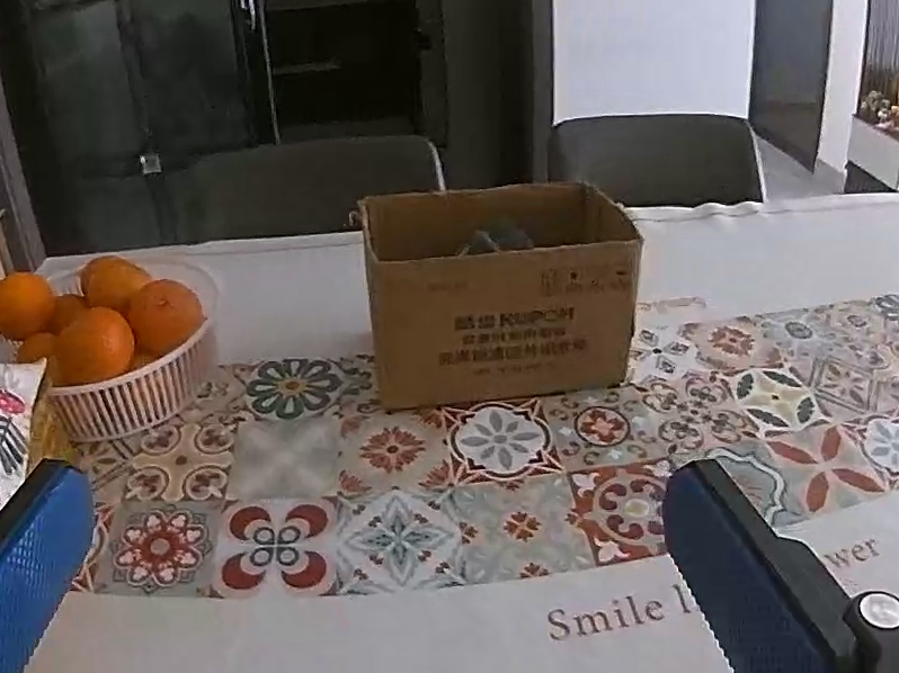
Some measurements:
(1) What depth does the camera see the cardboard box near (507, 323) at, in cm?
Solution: Around 58.4 cm.
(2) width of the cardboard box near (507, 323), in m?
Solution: My estimate is 0.231 m.
